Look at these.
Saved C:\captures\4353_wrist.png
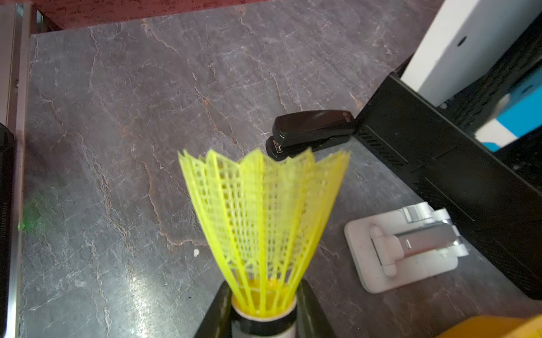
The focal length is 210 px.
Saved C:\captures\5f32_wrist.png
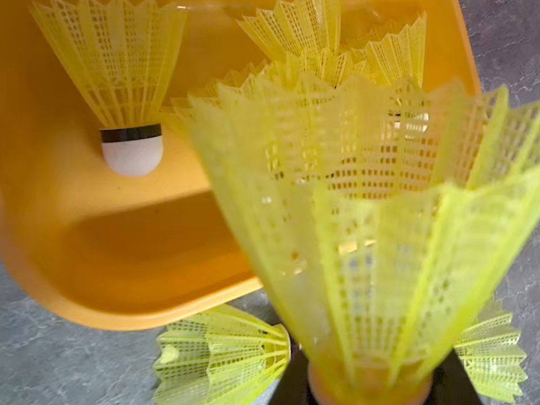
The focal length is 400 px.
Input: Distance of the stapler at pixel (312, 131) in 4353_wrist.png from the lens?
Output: 9.0 in
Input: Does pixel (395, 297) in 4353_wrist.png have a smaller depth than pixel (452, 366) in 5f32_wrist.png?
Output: No
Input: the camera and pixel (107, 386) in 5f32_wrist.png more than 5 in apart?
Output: Yes
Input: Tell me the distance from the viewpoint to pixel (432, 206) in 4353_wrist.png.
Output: 10.0 in
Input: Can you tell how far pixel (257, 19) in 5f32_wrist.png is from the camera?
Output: 8.5 in
